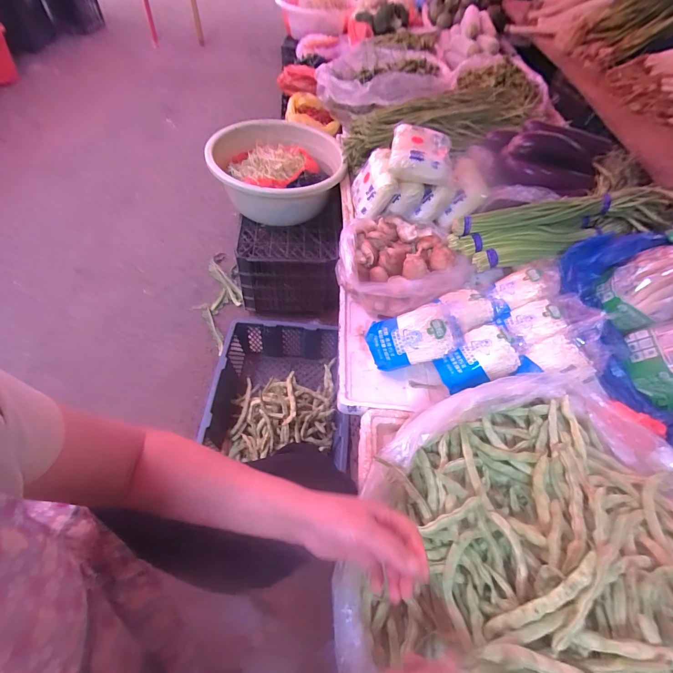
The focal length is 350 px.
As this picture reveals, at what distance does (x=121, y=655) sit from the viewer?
0.325 metres

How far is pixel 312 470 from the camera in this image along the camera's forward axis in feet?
1.512

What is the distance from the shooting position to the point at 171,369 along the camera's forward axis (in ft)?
3.694

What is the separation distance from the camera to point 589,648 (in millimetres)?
370

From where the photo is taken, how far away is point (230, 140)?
1.269 metres

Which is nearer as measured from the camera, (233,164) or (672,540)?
(672,540)

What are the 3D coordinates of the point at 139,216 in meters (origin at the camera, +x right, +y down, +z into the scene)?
(-0.915, -0.555, 1.638)

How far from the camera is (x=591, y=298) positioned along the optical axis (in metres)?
0.735

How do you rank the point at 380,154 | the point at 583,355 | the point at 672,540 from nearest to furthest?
the point at 672,540
the point at 583,355
the point at 380,154

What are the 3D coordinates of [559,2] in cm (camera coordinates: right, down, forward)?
(102.2, -153.3, 161.7)

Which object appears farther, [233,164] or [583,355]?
[233,164]

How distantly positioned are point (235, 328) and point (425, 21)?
6.875ft

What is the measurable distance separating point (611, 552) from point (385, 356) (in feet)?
1.342

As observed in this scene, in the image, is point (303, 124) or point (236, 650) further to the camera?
point (303, 124)

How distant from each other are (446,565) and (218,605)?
296mm

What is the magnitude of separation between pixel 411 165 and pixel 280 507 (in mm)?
807

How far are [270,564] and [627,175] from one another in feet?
3.647

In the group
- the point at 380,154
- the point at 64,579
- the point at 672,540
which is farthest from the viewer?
the point at 380,154

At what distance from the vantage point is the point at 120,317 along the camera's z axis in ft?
4.091

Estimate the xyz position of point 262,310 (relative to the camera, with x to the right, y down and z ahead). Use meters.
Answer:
(-0.262, -0.093, 1.247)

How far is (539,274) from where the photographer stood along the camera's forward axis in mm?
721

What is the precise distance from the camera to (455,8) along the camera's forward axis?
80.77 inches

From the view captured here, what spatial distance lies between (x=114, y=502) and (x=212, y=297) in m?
1.003
